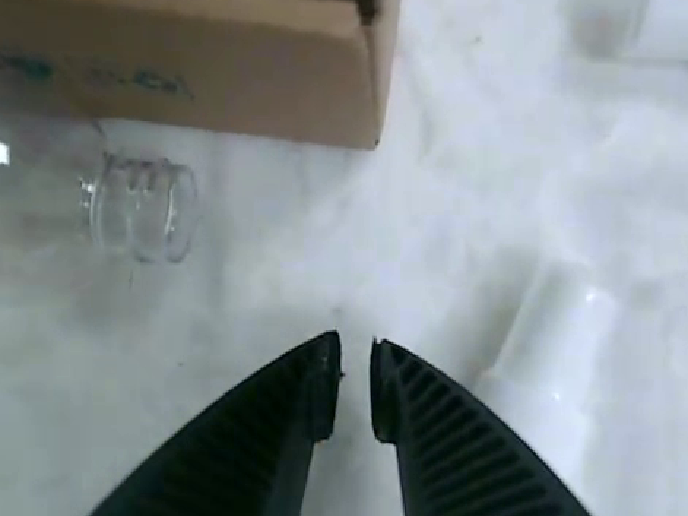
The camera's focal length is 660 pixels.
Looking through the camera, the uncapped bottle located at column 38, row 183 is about 6in away.
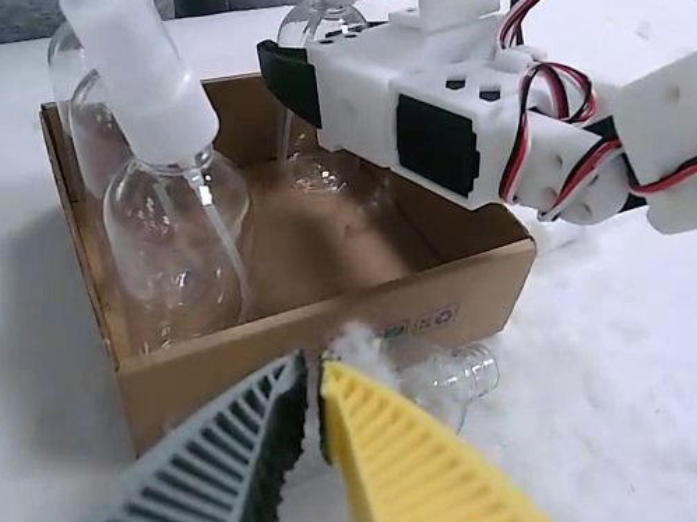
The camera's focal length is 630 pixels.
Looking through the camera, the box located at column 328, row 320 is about 8in away.
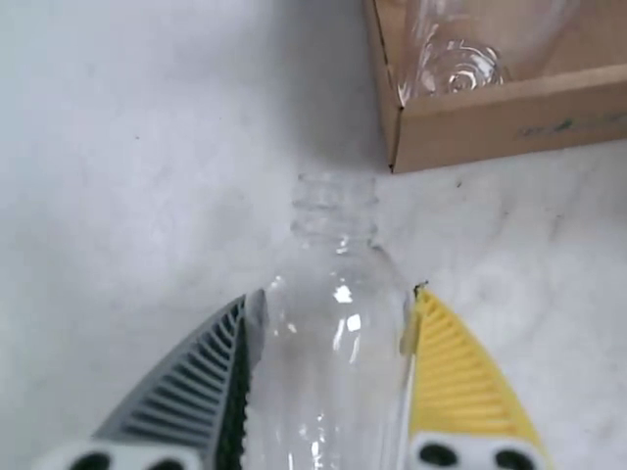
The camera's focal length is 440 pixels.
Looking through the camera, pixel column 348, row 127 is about 7in away.
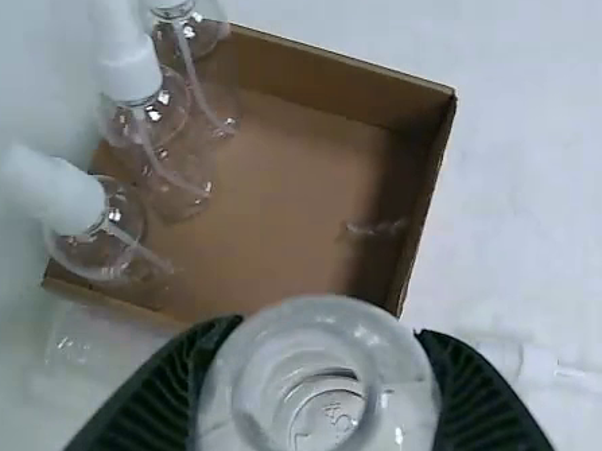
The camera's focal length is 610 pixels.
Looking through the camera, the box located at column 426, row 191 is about 12in away.
